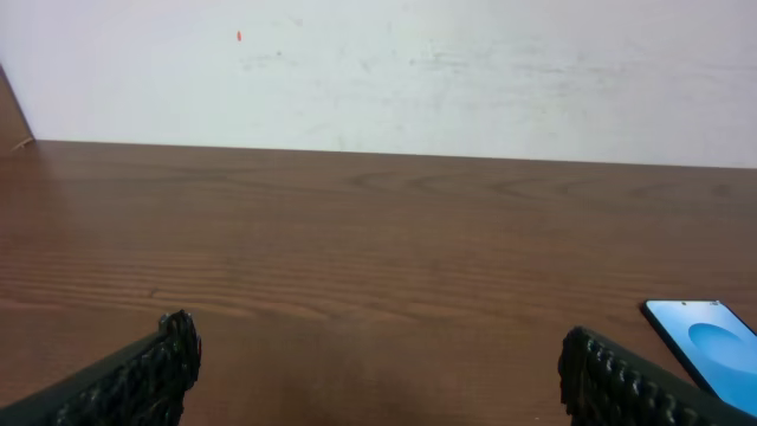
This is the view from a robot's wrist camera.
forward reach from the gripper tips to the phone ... 16 cm.
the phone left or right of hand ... Right.
